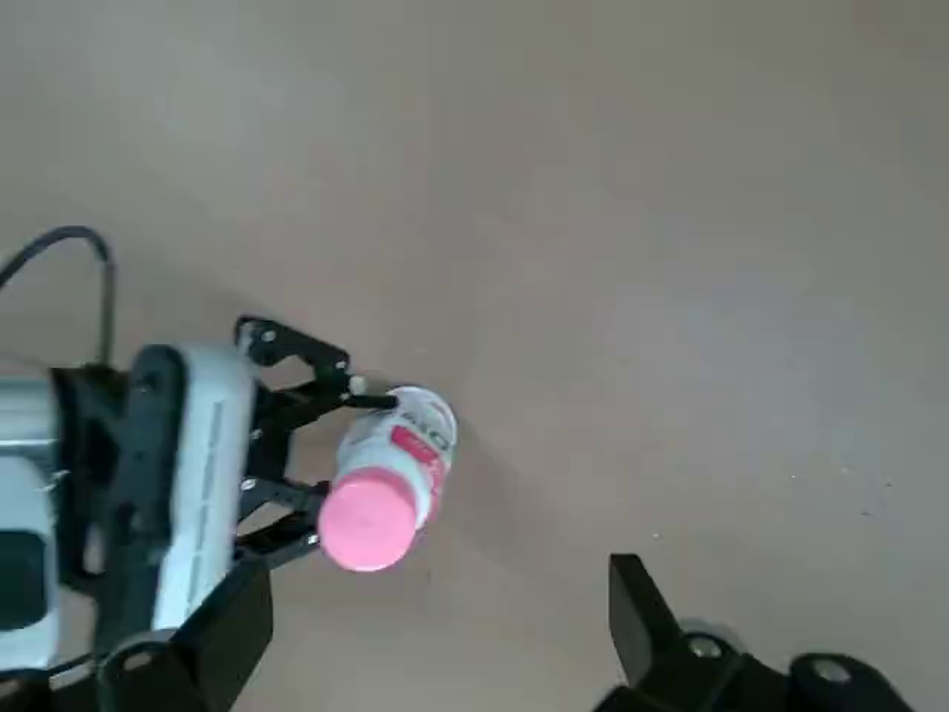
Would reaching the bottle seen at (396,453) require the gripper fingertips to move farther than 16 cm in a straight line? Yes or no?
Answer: no
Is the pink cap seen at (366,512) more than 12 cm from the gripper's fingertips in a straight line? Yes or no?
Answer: no
